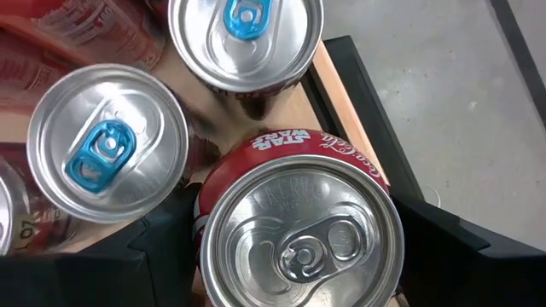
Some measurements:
The axial distance from the jaws to the red can at pixel column 97, row 31 is 6 cm.
Depth aside, aligning with the Coca-Cola can at pixel column 37, row 226 needs a move of 10 cm left and 1 cm down.
For the tool tip to get to the silver lid at pixel column 107, row 144, move it 7 cm left, 2 cm up and 1 cm back.
To aim the arm at the red can at pixel column 97, row 31, jog it 10 cm left and 6 cm up.
